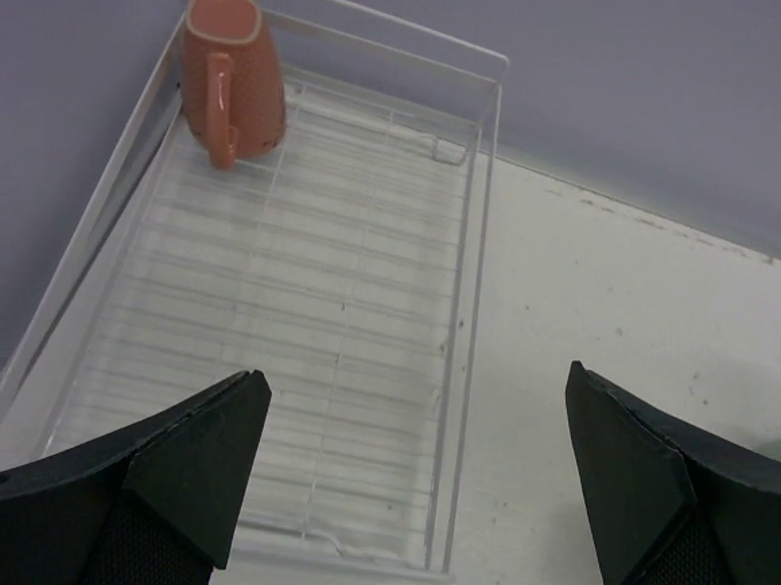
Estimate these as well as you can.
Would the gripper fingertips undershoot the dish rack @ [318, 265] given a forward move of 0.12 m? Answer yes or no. yes
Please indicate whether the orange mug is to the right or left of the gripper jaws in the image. left
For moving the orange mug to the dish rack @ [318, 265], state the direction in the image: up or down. down
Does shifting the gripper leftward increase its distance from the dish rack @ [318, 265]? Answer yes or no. no
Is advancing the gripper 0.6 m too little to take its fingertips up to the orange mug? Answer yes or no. no
